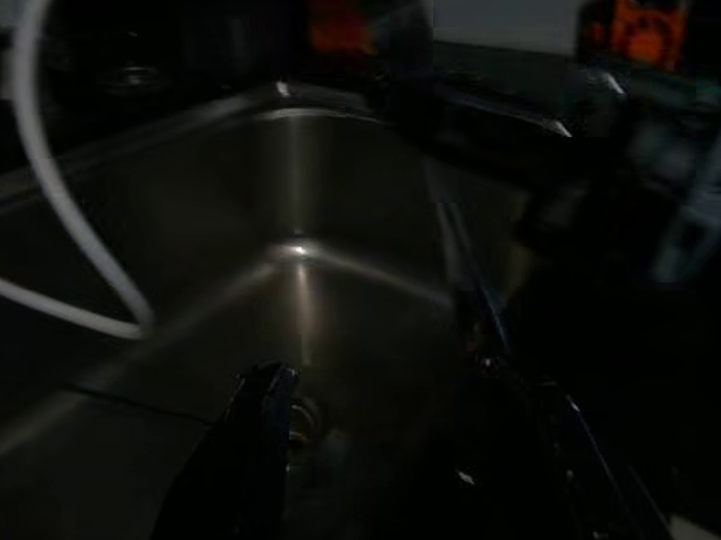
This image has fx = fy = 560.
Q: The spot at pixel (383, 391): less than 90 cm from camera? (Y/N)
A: Y.
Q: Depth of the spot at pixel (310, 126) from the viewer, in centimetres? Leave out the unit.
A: 55.3
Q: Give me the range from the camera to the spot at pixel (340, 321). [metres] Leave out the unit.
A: 0.558
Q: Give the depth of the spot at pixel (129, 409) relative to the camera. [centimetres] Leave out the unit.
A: 44.9
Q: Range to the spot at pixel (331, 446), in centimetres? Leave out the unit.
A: 44.7
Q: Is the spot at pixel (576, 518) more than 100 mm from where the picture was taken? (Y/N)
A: N.
